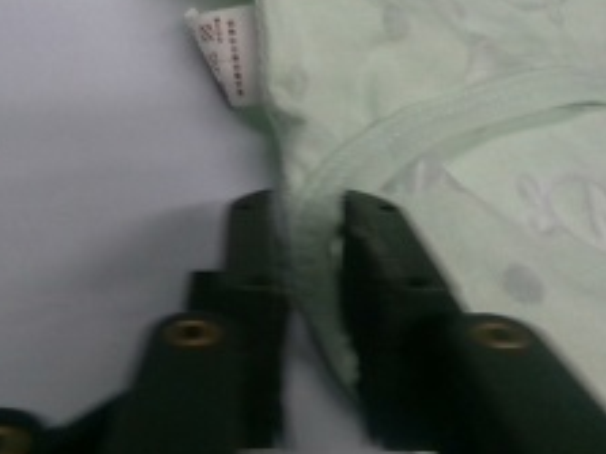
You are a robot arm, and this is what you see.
est. distance the small white care label @ (226, 53) to the pale green baby garment @ (553, 110) (inches)	3.6
est. distance the surface at (601, 14) to the surface at (55, 224) (inches)	6.7
est. distance the surface at (36, 371) to the surface at (569, 319) (inches)	3.8
est. distance the surface at (495, 381) to the surface at (44, 327) (inches)	2.8
more distant of the pale green baby garment @ (553, 110) / the small white care label @ (226, 53)	pale green baby garment
camera-nearest of the surface at (495, 381) and the surface at (569, 197)	surface at (495, 381)
